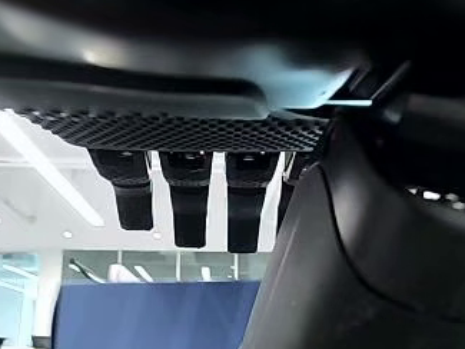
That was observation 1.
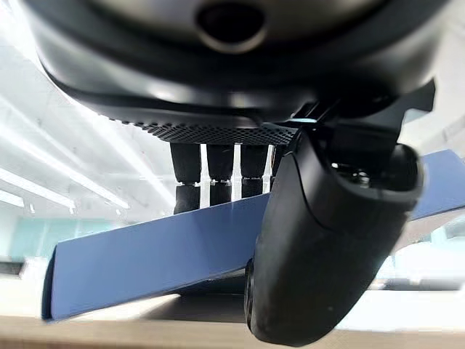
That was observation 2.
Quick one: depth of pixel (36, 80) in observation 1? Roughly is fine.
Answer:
approximately 6 cm
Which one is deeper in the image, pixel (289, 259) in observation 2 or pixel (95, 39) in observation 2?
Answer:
pixel (289, 259) in observation 2
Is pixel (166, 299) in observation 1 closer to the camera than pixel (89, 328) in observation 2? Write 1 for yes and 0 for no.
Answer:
0
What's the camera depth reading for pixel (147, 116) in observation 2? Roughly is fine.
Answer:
approximately 6 cm
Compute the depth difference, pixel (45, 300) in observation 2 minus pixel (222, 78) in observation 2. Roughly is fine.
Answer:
approximately 6 cm
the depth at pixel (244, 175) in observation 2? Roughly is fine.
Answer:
approximately 15 cm
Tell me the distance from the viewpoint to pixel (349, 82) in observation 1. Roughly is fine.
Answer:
approximately 6 cm
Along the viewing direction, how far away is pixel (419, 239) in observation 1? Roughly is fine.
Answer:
approximately 5 cm
